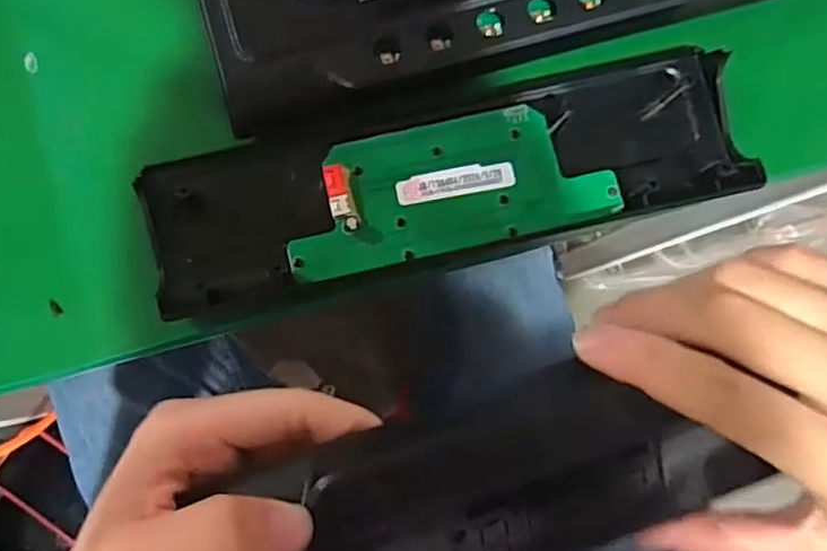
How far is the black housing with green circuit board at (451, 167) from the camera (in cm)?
28.1
